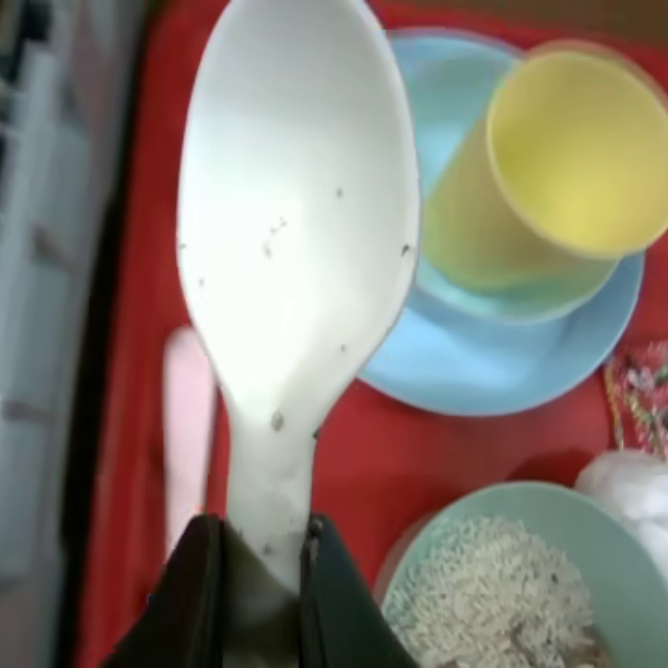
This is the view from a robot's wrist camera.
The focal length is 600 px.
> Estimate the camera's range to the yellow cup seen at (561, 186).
21.6 centimeters
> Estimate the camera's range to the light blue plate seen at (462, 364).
27.5 centimeters
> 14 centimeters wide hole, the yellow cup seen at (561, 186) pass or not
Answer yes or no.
yes
